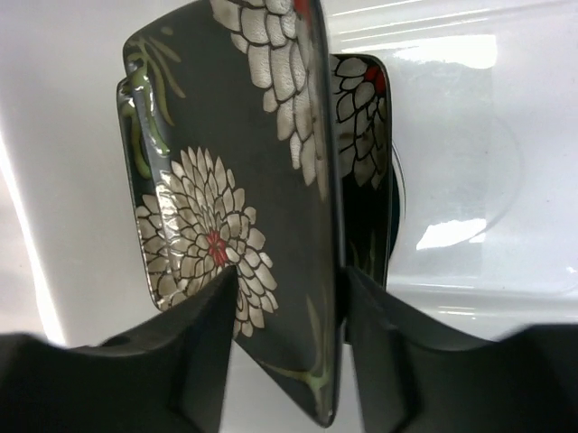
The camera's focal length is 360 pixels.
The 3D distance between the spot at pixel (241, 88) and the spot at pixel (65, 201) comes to 18.3 cm.
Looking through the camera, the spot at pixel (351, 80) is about 19.9 cm away.
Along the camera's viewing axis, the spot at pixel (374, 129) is 20.1 cm out.
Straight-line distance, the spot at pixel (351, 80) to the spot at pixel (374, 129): 3.0 cm.
